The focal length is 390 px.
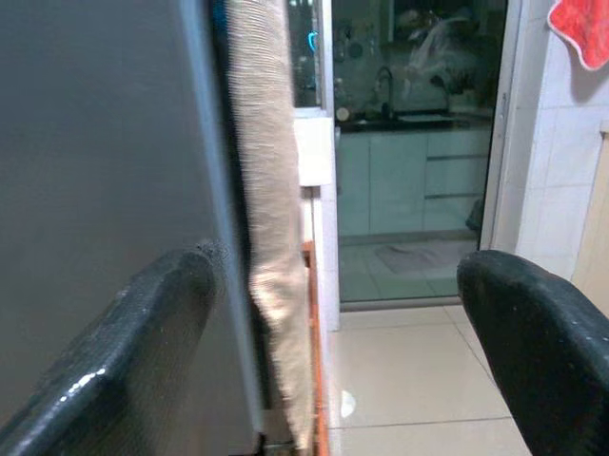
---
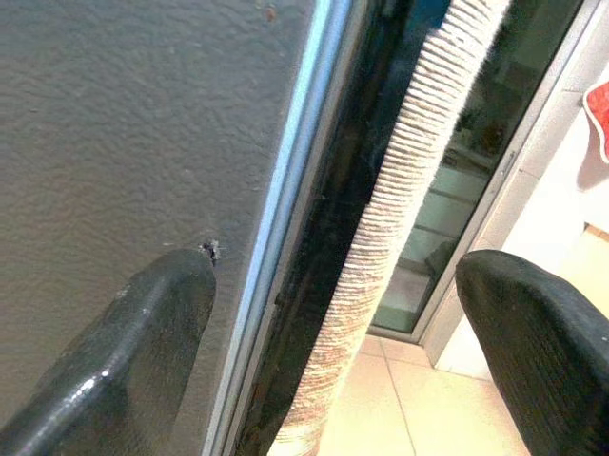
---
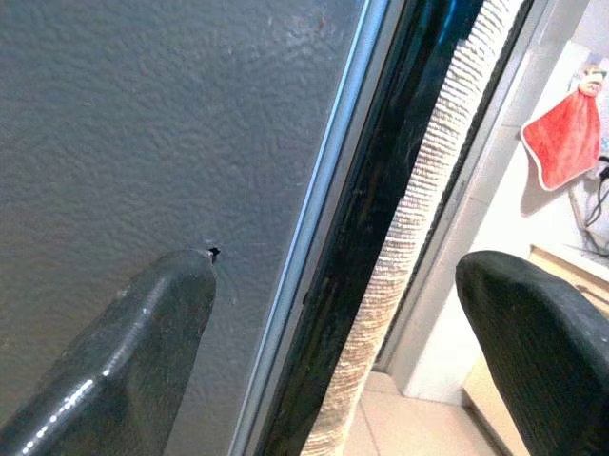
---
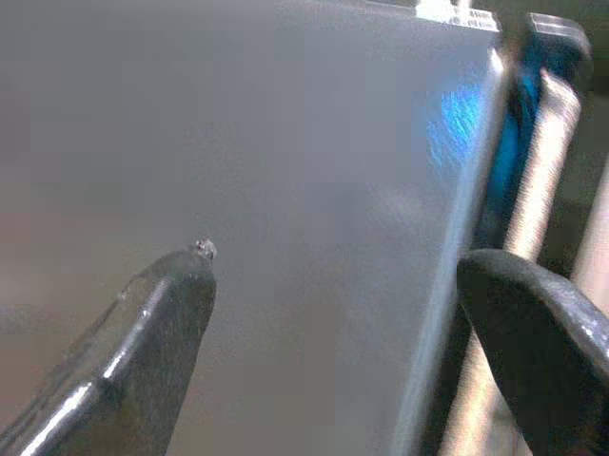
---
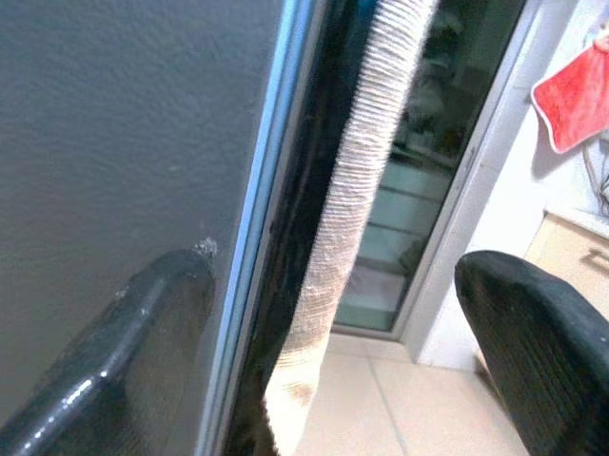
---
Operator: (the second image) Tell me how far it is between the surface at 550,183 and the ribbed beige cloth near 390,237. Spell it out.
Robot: one thousand eighty-one millimetres
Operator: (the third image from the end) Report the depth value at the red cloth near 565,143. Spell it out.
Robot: nine hundred sixty-one millimetres
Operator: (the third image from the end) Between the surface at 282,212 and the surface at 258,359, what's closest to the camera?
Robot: the surface at 282,212
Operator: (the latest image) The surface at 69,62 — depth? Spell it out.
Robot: ninety-nine millimetres
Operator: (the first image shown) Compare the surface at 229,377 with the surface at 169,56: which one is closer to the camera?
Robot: the surface at 169,56
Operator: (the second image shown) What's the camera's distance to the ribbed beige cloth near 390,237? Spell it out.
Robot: ninety-seven millimetres
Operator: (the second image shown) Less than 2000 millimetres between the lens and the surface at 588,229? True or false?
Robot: true
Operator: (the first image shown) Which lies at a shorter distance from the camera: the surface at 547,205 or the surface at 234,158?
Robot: the surface at 234,158
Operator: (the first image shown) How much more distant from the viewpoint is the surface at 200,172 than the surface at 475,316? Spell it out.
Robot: one hundred thirty millimetres
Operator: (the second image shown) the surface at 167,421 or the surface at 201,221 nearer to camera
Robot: the surface at 167,421
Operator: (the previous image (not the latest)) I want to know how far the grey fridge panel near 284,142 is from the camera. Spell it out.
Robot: one hundred eighty-five millimetres
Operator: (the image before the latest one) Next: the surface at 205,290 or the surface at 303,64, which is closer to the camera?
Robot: the surface at 205,290
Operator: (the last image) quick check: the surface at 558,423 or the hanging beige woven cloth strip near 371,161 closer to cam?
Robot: the surface at 558,423
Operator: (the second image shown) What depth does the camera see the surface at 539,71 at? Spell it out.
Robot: nine hundred eighty-six millimetres
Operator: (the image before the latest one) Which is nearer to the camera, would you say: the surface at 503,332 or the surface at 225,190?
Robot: the surface at 503,332
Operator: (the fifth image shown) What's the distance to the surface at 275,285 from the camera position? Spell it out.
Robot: one hundred twenty-one millimetres
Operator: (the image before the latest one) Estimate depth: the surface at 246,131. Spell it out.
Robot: one hundred eighty-six millimetres
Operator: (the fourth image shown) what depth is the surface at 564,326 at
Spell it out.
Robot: sixty-two millimetres
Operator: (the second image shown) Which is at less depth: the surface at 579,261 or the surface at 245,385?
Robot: the surface at 245,385
